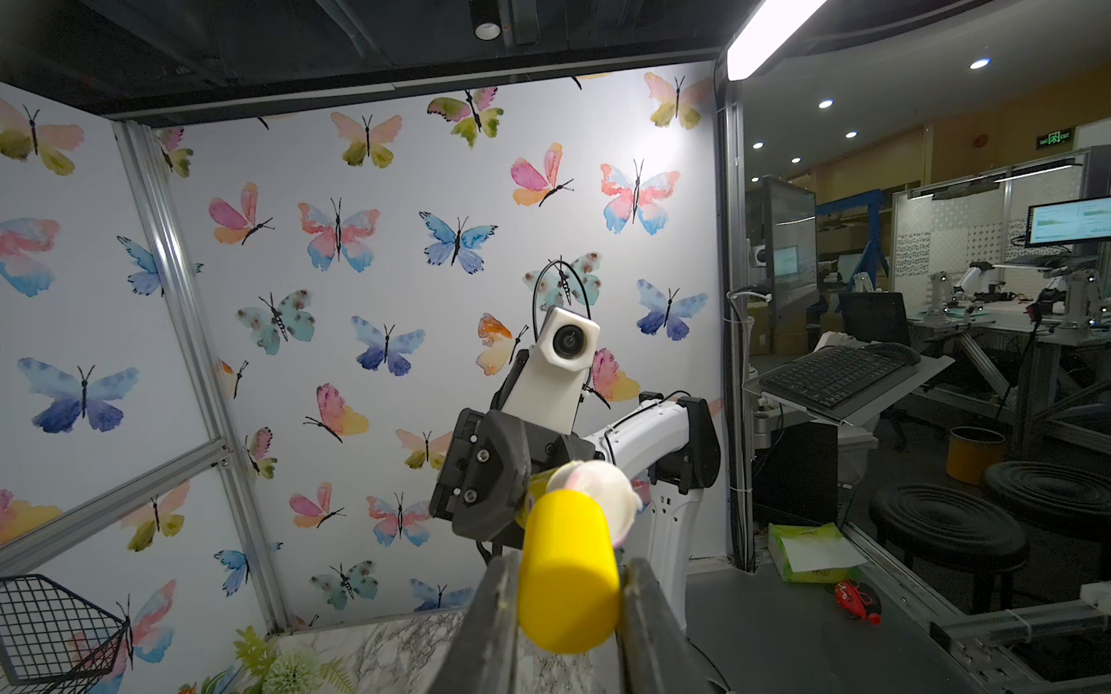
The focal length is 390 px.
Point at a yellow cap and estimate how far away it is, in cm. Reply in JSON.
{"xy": [569, 591], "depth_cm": 8.5}
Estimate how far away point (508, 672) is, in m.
0.068
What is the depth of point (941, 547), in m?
1.070
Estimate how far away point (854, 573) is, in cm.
77.1
